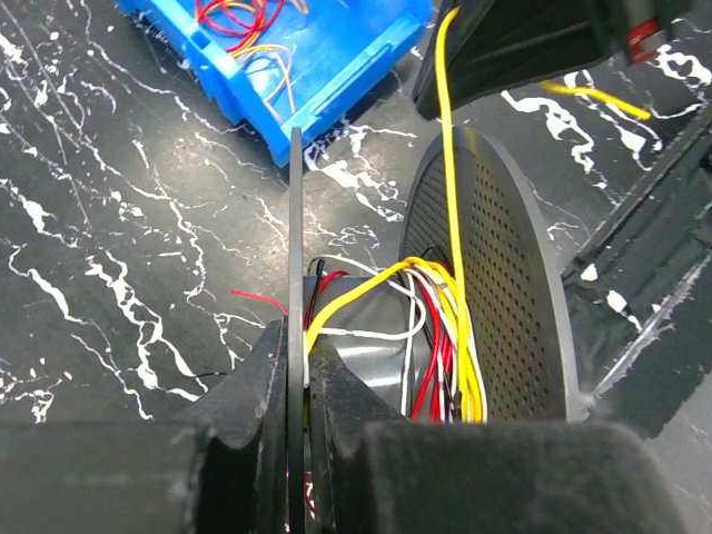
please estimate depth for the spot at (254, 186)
About 382mm.
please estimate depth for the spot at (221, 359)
About 364mm.
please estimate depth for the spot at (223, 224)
About 376mm.
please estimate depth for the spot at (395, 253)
About 384mm.
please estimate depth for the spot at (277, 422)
About 81mm.
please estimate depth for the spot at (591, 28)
About 193mm.
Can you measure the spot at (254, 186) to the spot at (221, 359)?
About 140mm.
